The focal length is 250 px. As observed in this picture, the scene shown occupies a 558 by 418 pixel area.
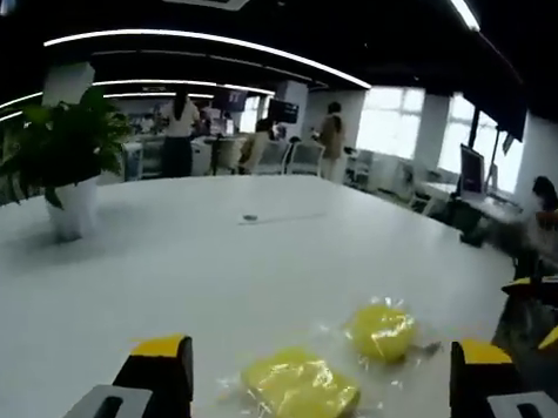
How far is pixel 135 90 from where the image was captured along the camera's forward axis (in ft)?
16.158

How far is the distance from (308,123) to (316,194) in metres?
6.027

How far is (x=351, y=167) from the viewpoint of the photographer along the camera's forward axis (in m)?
4.769

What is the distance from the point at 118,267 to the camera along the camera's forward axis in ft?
1.203

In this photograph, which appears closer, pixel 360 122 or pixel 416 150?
pixel 416 150

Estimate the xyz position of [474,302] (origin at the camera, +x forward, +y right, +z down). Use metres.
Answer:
(0.338, 0.362, 0.175)

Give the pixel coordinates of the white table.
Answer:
(169,271)

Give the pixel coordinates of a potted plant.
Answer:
(66, 160)

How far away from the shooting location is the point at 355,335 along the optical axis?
259 mm

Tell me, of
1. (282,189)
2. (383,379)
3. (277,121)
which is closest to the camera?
(383,379)

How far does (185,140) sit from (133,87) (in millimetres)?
4155

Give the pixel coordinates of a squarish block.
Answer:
[300,391]

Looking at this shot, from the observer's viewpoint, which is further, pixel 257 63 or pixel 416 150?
pixel 257 63

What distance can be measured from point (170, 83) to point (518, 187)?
7766mm

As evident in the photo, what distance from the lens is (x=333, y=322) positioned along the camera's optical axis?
1.001 ft

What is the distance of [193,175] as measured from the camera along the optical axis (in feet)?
10.181

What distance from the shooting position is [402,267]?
0.468 m

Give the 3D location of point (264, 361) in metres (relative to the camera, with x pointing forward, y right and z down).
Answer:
(0.192, -0.018, 0.134)

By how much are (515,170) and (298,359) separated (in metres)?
4.797

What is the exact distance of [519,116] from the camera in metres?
0.728

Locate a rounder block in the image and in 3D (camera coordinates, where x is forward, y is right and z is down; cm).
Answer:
[381,330], at (24.5, 11.4, 14.1)
